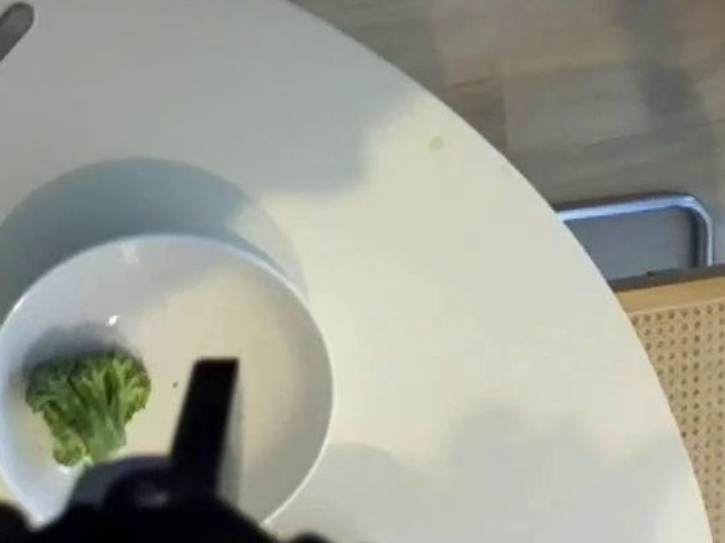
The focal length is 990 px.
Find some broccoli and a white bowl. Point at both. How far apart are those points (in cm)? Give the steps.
Broccoli: pixel (86, 393), depth ≈ 52.7 cm
White bowl: pixel (176, 298), depth ≈ 54.6 cm
Offset in the image plane ≈ 6.8 cm
Depth offset = 54.6 - 52.7 = 1.9 cm
Total distance = √(offset in the image plane² + depth offset²) = √(6.8² + 1.9²) = 7.1 cm
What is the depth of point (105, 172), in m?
0.524
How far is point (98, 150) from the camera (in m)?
0.520
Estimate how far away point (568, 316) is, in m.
0.609
